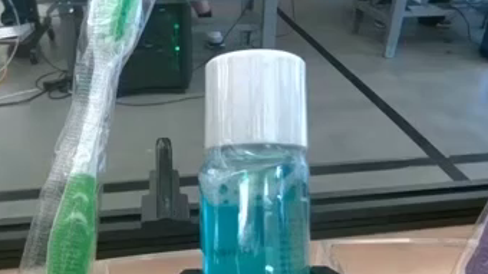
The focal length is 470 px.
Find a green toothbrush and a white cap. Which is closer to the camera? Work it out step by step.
Green toothbrush: pixel (82, 187), depth ≈ 12.5 cm
White cap: pixel (256, 101), depth ≈ 9.3 cm
Depths: 9.3 < 12.5
Closer to the camera: white cap
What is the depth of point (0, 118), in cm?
256.6
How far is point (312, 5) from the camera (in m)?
4.48
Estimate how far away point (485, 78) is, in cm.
299.1
